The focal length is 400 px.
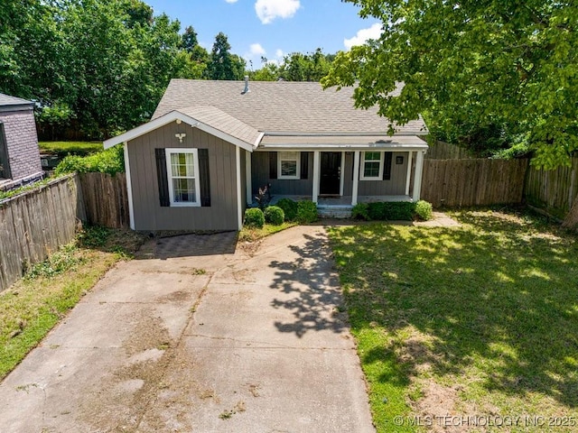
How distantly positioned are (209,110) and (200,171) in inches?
137

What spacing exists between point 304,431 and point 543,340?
14.3 feet

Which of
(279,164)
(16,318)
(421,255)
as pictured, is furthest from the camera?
(279,164)

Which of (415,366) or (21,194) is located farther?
(21,194)

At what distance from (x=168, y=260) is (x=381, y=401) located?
21.6ft

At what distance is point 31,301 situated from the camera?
24.1 feet

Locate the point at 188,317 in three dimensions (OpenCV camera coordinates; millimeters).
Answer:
(-1839, 1839, 7234)

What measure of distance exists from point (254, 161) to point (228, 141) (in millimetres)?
4118

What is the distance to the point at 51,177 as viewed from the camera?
35.9 ft

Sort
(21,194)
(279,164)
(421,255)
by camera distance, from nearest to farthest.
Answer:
1. (21,194)
2. (421,255)
3. (279,164)

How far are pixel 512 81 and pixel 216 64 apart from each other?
5318 centimetres

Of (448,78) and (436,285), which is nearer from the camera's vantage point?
(436,285)

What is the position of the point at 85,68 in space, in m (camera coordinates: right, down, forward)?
(-10.27, -7.49, 19.97)

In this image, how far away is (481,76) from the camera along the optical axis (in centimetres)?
1005

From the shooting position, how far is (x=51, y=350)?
6.17m

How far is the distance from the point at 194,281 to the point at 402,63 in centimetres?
835

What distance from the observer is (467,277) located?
8.91m

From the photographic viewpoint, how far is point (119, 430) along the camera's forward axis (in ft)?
15.2

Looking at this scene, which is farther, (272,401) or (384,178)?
(384,178)

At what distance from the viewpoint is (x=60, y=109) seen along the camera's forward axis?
18.7m

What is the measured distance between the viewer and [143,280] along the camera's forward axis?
345 inches

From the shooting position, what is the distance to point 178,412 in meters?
4.91

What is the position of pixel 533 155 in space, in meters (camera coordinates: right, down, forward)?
(9.25, -2.31, 15.00)
